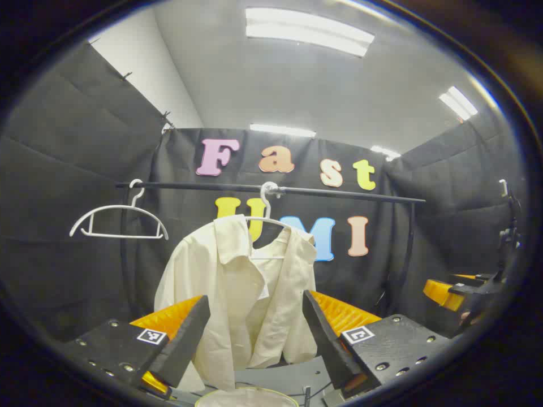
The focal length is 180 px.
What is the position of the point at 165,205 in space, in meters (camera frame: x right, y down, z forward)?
(-0.723, 0.012, 1.087)

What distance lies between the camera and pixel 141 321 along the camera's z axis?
69 millimetres

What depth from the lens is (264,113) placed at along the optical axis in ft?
8.38

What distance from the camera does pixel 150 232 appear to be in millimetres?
1004

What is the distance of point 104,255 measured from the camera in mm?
625

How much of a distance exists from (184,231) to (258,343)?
912mm

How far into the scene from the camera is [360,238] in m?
0.93

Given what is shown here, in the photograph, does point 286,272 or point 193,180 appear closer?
point 286,272

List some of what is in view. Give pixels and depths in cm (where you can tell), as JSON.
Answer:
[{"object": "white hanger", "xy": [267, 217]}, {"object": "cream shirt", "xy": [237, 294], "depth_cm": 34.0}, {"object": "rail", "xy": [345, 194], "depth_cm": 44.2}, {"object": "hamper", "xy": [246, 397]}]

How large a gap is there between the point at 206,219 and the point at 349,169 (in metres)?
0.98

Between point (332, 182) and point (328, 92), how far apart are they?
187.6 cm

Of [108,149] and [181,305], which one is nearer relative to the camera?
[181,305]

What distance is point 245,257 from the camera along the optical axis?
0.32 m

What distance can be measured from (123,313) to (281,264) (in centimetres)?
107.6

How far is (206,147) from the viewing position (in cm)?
129.3

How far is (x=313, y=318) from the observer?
0.11m

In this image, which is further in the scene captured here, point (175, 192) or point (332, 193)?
point (175, 192)

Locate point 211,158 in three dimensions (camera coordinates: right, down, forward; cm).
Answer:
(-44.9, -39.0, 127.4)
